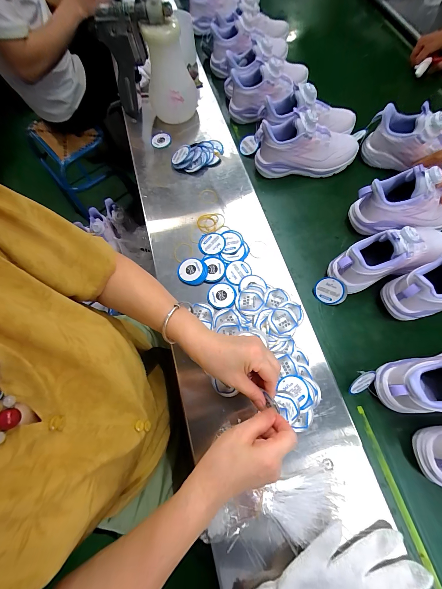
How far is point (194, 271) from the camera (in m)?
0.456
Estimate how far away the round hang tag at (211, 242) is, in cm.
48.0
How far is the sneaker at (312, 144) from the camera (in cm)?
51.4
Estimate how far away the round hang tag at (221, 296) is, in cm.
44.3
